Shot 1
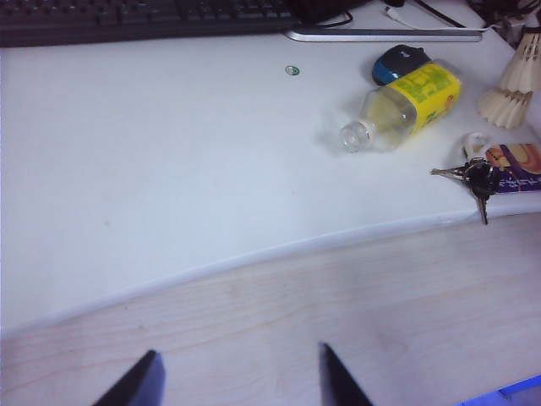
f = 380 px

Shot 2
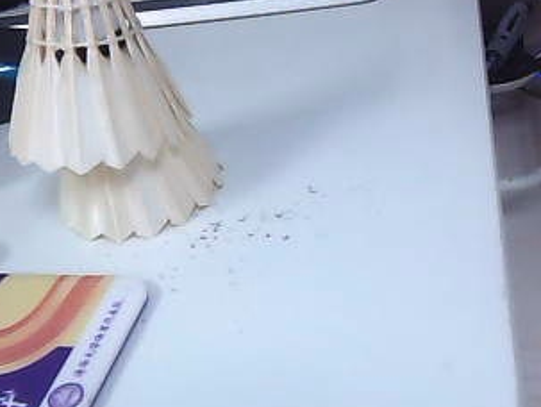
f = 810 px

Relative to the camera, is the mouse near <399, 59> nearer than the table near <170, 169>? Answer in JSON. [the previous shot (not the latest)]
{"estimate": false}
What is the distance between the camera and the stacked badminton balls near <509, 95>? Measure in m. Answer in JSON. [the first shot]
{"estimate_m": 0.462}
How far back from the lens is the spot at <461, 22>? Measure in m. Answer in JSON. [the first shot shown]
{"estimate_m": 0.626}
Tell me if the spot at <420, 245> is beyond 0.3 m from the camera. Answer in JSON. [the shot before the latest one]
{"estimate": true}
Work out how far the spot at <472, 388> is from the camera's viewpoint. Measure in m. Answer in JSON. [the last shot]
{"estimate_m": 0.208}
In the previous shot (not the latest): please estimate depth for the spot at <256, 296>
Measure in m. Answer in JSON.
{"estimate_m": 0.364}
